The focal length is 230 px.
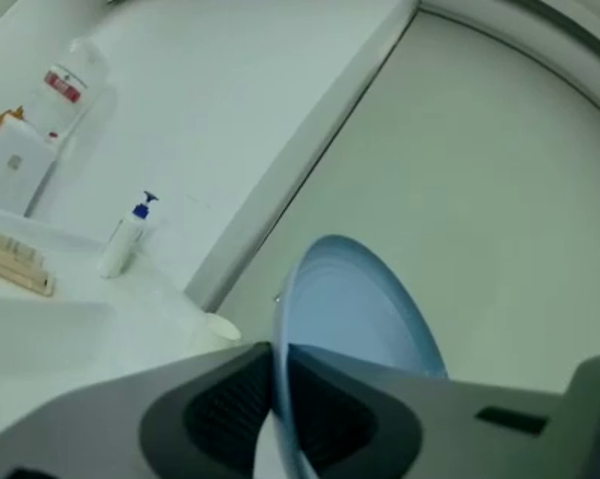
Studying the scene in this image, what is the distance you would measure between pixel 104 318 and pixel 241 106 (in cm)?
60.0

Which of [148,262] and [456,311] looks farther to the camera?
[456,311]

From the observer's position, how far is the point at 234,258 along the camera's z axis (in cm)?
56.3

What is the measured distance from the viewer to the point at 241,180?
497 mm

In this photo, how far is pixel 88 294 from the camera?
0.930 feet

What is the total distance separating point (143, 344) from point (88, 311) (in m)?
0.107

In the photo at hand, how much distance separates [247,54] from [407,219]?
0.735 meters

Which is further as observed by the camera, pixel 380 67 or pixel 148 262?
pixel 380 67

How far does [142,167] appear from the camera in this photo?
0.558 m

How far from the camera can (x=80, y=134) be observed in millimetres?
693

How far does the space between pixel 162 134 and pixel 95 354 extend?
0.613m

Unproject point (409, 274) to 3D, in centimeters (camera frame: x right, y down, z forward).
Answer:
(27.6, 9.0, 55.2)

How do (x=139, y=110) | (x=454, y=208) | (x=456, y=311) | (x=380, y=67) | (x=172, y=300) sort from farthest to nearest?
(x=380, y=67), (x=139, y=110), (x=454, y=208), (x=456, y=311), (x=172, y=300)

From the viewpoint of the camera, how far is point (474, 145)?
0.626 m

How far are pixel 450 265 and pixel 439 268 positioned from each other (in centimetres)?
3.2

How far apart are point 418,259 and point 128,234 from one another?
0.673 meters

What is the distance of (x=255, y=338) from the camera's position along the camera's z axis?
548 millimetres

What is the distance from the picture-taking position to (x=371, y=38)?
0.599 m

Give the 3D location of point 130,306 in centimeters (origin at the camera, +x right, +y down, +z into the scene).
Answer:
(-31.4, 13.0, 35.1)

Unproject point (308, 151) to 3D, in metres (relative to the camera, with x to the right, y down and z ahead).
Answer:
(0.026, -0.250, 0.620)

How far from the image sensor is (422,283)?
542 mm

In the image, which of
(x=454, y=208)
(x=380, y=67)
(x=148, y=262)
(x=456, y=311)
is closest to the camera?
(x=148, y=262)

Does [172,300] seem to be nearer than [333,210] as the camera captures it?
Yes
